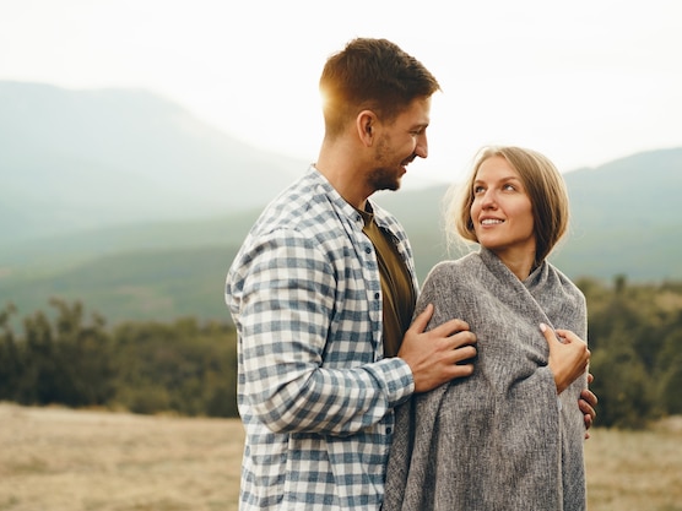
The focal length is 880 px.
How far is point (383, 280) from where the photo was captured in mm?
2799

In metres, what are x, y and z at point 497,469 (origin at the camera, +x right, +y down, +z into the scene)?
(0.45, 0.62, 2.55)

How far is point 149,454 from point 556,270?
1401 cm

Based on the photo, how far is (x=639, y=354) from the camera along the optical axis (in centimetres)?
3055

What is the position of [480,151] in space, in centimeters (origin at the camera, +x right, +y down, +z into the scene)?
(47, -36, 301)

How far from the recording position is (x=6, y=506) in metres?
11.4

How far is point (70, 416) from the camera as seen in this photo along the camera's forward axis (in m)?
21.6

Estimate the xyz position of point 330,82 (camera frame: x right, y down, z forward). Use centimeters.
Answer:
(-3, -55, 279)

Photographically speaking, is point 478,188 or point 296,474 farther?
point 478,188

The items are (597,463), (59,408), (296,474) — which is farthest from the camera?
(59,408)

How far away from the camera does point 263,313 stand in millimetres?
2404

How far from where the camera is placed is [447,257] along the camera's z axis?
334cm

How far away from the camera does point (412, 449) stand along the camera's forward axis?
2.65m

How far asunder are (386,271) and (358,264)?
24 centimetres

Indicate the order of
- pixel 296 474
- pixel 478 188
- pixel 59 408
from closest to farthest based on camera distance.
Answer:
1. pixel 296 474
2. pixel 478 188
3. pixel 59 408

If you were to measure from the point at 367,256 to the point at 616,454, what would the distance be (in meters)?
13.6

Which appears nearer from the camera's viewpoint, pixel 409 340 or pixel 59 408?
pixel 409 340

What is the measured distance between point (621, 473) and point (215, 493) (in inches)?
237

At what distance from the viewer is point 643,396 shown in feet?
71.9

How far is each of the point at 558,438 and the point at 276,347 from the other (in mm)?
868

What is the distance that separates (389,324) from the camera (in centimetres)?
275

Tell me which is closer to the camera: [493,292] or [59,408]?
[493,292]

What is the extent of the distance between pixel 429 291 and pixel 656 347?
30333 millimetres
